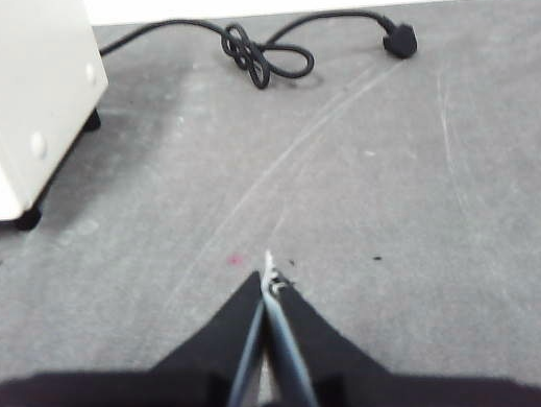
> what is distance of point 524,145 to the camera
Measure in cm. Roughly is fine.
34 cm
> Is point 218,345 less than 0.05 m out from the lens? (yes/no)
No
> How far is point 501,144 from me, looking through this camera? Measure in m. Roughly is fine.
0.34 m
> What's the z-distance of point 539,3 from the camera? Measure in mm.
582 mm
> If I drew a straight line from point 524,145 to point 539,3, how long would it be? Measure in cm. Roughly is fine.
36 cm
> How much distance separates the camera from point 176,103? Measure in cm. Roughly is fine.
45 cm
